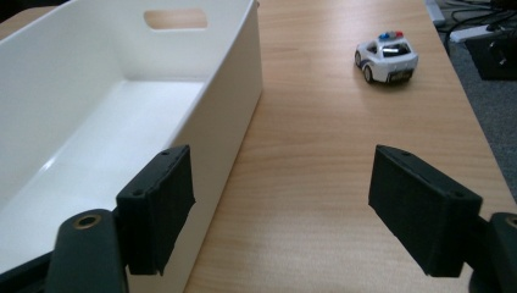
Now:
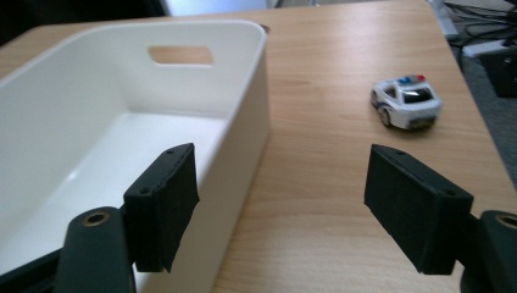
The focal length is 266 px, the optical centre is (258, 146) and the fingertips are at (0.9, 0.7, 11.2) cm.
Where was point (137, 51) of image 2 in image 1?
[133, 17]
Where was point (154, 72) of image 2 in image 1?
[150, 39]
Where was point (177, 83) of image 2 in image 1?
[172, 49]
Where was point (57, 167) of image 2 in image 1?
[47, 143]
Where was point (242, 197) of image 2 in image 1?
[235, 147]
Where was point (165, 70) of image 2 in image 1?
[160, 36]
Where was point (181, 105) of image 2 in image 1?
[175, 72]
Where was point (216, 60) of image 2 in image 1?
[210, 23]
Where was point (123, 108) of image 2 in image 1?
[119, 76]
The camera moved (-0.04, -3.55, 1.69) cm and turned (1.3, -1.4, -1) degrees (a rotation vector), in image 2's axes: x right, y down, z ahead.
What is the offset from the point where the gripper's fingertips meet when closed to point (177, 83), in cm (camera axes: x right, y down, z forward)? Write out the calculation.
Same point in image 1: (172, 49)
Lens distortion: small
Corrected for the turn = (172, 49) rotated by (-1.3, 1.4, 1) degrees = (181, 55)
Parallax in y = 55 - 83 = -28 px
Pixels from centre = 55 - 146 = -91 px
Depth = (focal length * move down - pixels from centre * move ahead) / parallax = (266 * (-3.55) - (-91) * 1.69) / (-28) = (-944.3 - (-153.79)) / (-28) = -790.51 / (-28) = 28.2 cm
Right of the camera = (x - centre x) * depth / focal length = (177 - 258) * 28.2 / 266 = -8.6 cm
Down from the camera = (y - centre y) * depth / focal length = (83 - 146) * 28.2 / 266 = -6.7 cm
From the fingertips = (right, down, depth) - fingertips = (-8.6, -6.7, 28.2) - (0.9, 0.7, 11.2) = (-9.5, -7.4, 17.0) cm
Between the fingers? no
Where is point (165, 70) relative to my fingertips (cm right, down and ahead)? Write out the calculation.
Same point in image 1: (160, 36)
Lens distortion: small
Corrected for the turn = (160, 36) rotated by (-1.3, 1.4, 1) degrees = (170, 42)
Parallax in y = 42 - 70 = -28 px
Pixels from centre = 42 - 146 = -104 px
Depth = (focal length * move down - pixels from centre * move ahead) / parallax = (266 * (-3.55) - (-104) * 1.69) / (-28) = (-944.3 - (-175.76)) / (-28) = -768.54 / (-28) = 27.4 cm
Right of the camera = (x - centre x) * depth / focal length = (165 - 258) * 27.4 / 266 = -9.6 cm
Down from the camera = (y - centre y) * depth / focal length = (70 - 146) * 27.4 / 266 = -7.8 cm
From the fingertips = (right, down, depth) - fingertips = (-9.6, -7.8, 27.4) - (0.9, 0.7, 11.2) = (-10.5, -8.5, 16.2) cm
Between the fingers? no
